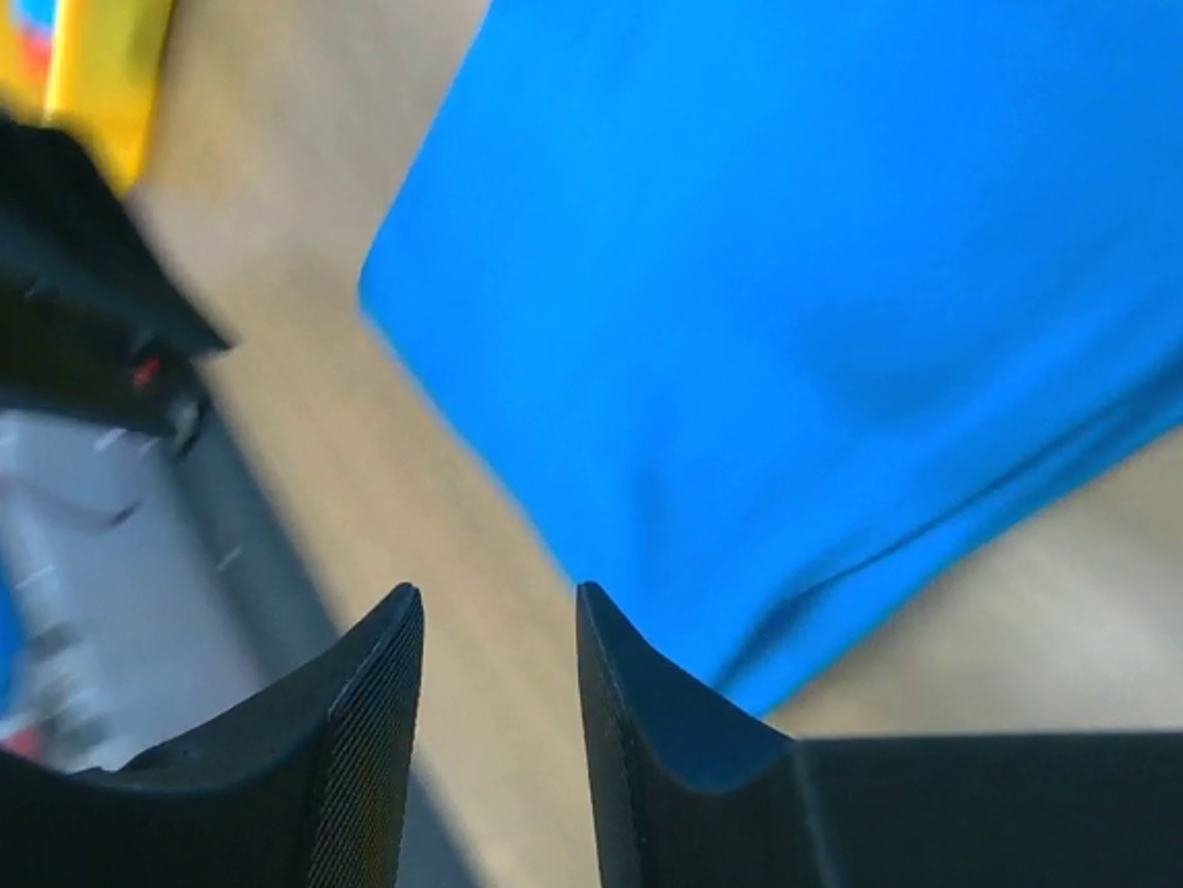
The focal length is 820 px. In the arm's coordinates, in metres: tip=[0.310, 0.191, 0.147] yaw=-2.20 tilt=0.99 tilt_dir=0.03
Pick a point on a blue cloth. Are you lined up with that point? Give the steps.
Blue cloth: pixel (785, 288)
Spot straight below the gripper: (771, 519)
Error right in the picture ≈ 0.002 m
Error up in the picture ≈ 0.062 m
Picture right, in the arm's axes = (cos(yaw), sin(yaw)) = (cos(-2.20), sin(-2.20)) = (-0.589, -0.808)
Picture up, in the arm's axes = (-sin(yaw), cos(yaw)) = (0.808, -0.589)
Move = error right × picture right + error up × picture up = 0.002 × (-0.589, -0.808) + 0.062 × (0.808, -0.589) = (0.049, -0.038) m
New position = tip + move = (0.310, 0.191) + (0.049, -0.038) = (0.359, 0.153) m
Distance to move = √(0.049² + (-0.038)²) = 0.062 m
Lined up (within 0.02 m)? 0.062 ≥ 0.02, so no
